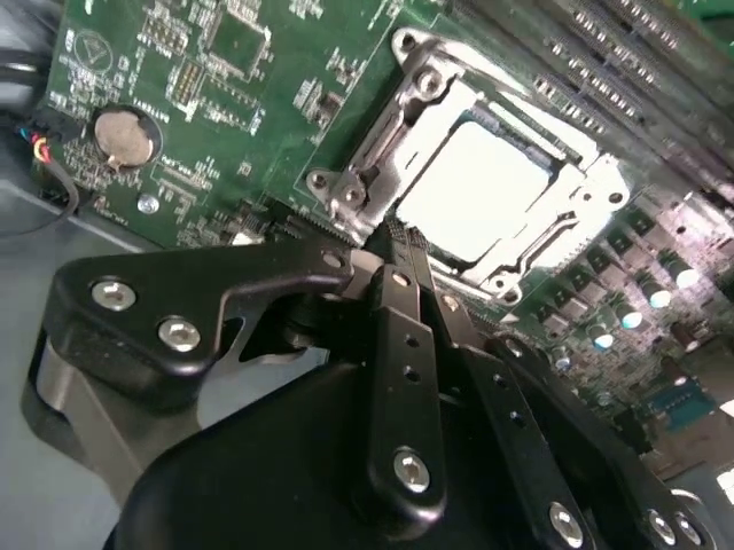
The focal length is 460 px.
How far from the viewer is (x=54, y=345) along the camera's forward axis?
0.068m

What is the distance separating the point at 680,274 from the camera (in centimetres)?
17.5

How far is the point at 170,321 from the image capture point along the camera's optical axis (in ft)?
0.234

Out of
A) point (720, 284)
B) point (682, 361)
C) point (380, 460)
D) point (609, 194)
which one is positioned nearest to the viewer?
point (380, 460)

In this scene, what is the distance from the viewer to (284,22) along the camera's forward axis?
14.1 cm

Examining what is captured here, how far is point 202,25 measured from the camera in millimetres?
142

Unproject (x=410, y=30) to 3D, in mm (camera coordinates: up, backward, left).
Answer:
(74, -138, -14)

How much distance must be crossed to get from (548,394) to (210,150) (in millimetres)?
137

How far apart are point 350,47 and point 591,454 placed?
0.130 m

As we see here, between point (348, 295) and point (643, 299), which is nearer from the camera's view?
point (348, 295)

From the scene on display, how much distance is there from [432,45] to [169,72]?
8.7 cm

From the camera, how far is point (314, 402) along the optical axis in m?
0.076

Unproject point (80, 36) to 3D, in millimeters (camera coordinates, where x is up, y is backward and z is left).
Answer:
(77, -146, 92)

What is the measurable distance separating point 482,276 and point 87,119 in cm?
15.8

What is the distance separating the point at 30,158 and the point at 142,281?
0.150 meters

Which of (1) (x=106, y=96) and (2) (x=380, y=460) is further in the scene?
(1) (x=106, y=96)

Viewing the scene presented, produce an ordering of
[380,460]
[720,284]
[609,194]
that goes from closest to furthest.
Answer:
[380,460]
[609,194]
[720,284]

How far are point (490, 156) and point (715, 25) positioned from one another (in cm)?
6.8

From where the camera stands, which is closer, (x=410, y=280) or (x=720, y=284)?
(x=410, y=280)

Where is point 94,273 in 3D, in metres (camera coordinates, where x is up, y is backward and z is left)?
(0.000, -0.072, 0.043)

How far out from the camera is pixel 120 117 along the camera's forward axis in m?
0.154

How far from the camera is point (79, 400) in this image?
6.9 centimetres

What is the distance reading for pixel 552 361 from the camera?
0.207 meters
